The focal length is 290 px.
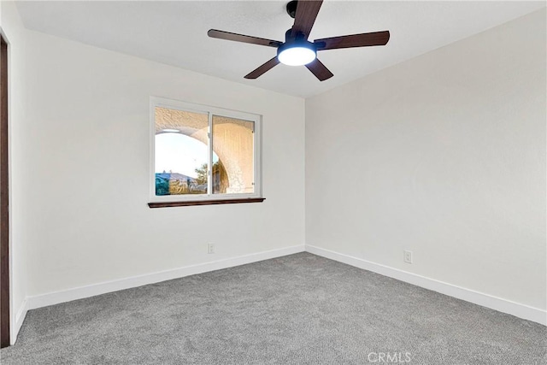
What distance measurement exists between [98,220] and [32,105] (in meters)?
1.14

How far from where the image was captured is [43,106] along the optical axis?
253 cm

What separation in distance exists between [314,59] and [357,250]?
7.96 ft

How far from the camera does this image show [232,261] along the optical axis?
12.0 ft

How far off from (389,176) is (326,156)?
1.03 metres

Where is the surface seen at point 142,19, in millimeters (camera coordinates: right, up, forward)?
(-1046, 1301, 2312)

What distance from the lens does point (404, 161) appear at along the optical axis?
3129 millimetres

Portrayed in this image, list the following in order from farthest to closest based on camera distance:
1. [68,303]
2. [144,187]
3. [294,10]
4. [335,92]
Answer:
[335,92] > [144,187] > [68,303] > [294,10]

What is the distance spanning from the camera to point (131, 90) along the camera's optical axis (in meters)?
2.97

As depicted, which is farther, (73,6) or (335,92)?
(335,92)

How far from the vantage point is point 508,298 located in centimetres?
237

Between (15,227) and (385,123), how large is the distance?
138 inches

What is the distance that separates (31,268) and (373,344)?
9.18ft

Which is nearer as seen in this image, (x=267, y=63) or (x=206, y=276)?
(x=267, y=63)

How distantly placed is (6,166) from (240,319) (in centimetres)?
195

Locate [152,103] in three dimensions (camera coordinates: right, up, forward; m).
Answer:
(-1.31, 0.85, 3.15)

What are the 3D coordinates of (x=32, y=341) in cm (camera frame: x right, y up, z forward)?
(-162, -107, 195)

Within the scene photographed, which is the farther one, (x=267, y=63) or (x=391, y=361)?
(x=267, y=63)

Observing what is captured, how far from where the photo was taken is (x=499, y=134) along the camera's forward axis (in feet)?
7.92

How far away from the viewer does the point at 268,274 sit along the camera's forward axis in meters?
3.33

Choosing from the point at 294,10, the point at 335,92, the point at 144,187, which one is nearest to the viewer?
the point at 294,10

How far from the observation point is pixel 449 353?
1817mm

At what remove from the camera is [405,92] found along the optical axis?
122 inches
